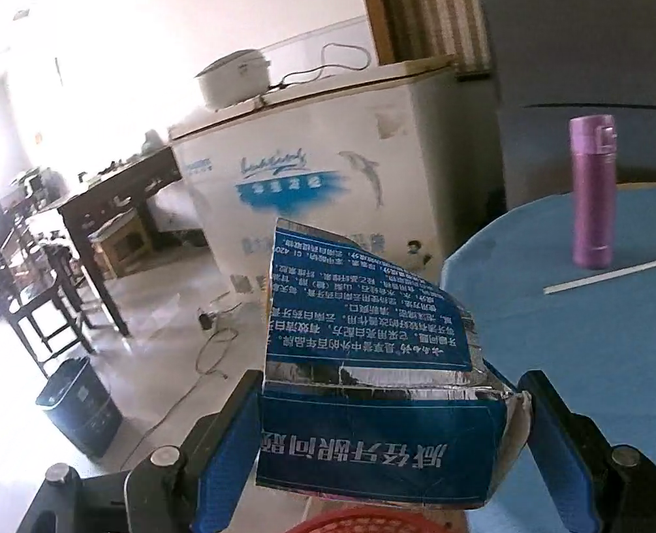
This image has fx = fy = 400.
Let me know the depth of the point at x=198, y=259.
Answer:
2629 mm
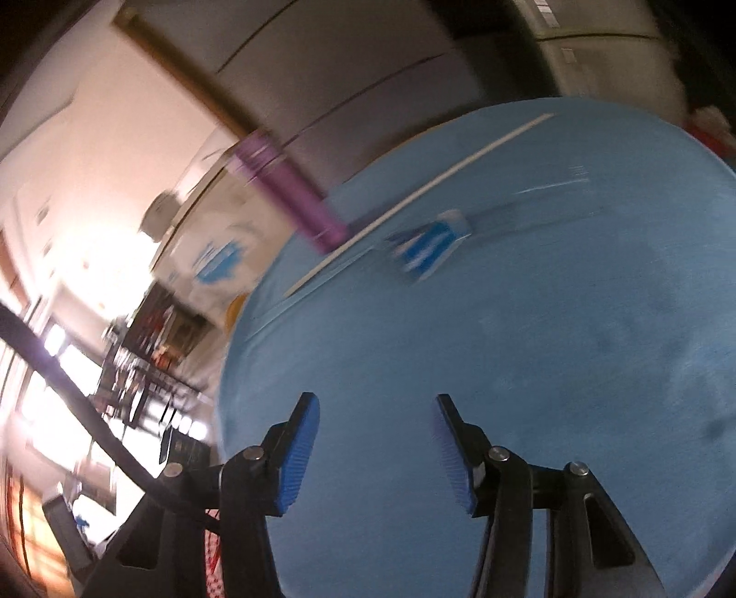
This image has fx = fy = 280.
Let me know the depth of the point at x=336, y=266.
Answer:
345 mm
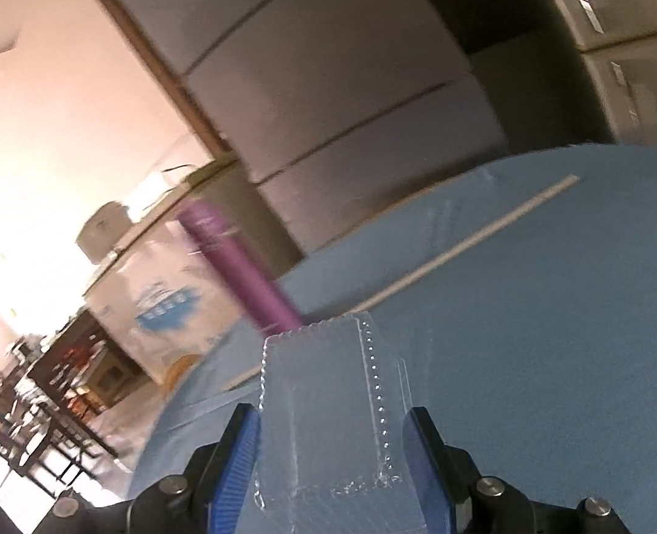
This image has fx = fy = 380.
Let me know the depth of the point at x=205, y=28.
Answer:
670 mm
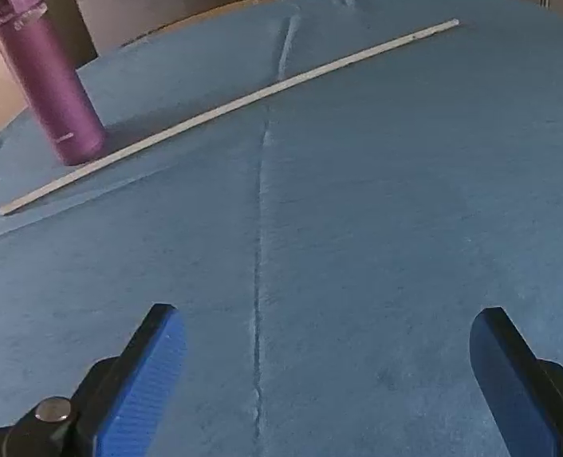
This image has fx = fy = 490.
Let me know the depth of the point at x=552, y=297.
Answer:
271 mm
